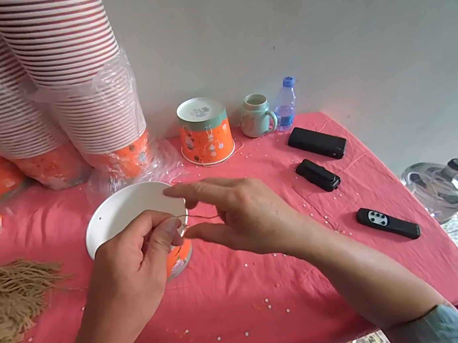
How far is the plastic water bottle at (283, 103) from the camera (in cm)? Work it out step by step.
Opposite edges: (286, 76), (283, 131)
True size ≈ 16.9 cm
Size in pixels = √((286 − 283)² + (131 − 76)²) = 55 px
Focal length ≈ 220 px
Distance = focal length × true size / size in pixels = 220 × 16.9 / 55 = 67.6 cm
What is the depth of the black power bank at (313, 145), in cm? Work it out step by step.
Opposite edges: (289, 136), (345, 149)
True size ≈ 16.7 cm
Size in pixels = √((345 − 289)² + (149 − 136)²) = 57 px
Distance = focal length × true size / size in pixels = 220 × 16.7 / 57 = 64.5 cm
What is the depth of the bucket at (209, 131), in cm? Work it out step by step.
Opposite edges: (204, 97), (204, 165)
True size ≈ 19.6 cm
Size in pixels = 165 − 97 = 68 px
Distance = focal length × true size / size in pixels = 220 × 19.6 / 68 = 63.4 cm
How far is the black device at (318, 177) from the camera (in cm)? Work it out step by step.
Opposite edges: (297, 165), (337, 187)
True size ≈ 11.8 cm
Size in pixels = √((337 − 297)² + (187 − 165)²) = 46 px
Distance = focal length × true size / size in pixels = 220 × 11.8 / 46 = 56.4 cm
